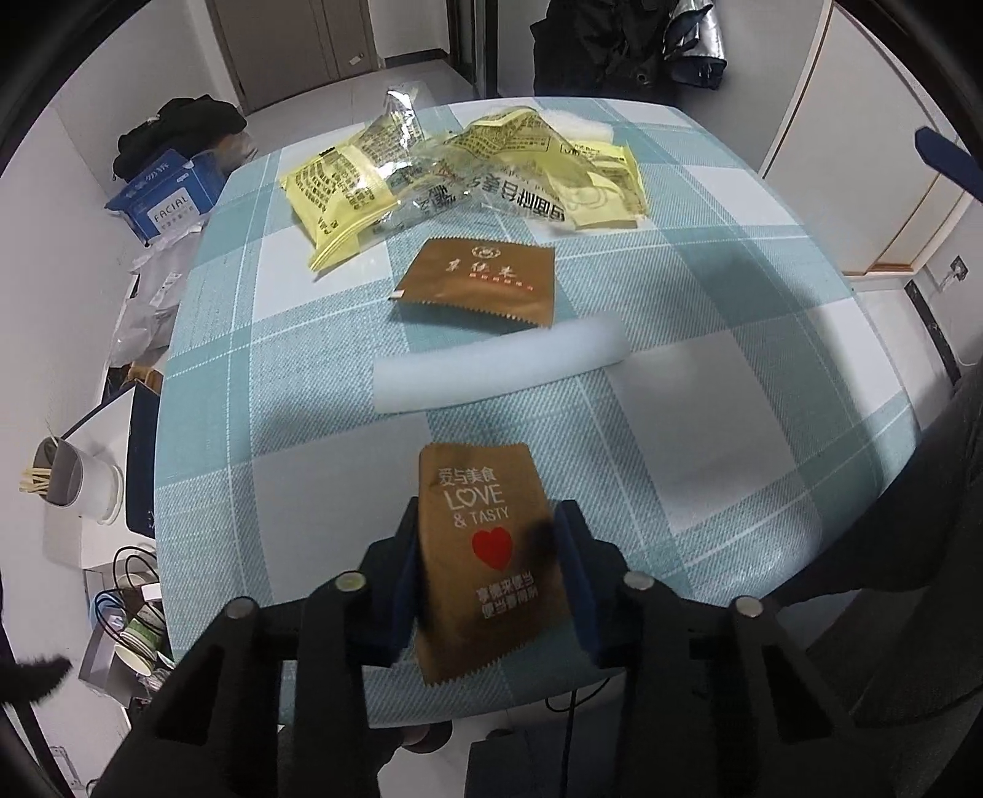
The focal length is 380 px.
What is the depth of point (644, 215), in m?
0.171
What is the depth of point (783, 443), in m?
0.132
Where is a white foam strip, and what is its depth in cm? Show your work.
Pixel: (498, 369)
Opposite edges: (372, 391), (626, 338)
Size in pixels = √((626 − 372)² + (391 − 338)²) = 259 px
Real size ≈ 9.7 cm
Depth = focal length × real size ÷ size in pixels = 380 × 9.7 ÷ 259 = 14.2 cm
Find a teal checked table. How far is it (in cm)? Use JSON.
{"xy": [707, 381], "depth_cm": 14.3}
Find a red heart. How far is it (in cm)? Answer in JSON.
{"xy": [486, 541], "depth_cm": 10.0}
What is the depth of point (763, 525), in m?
0.119
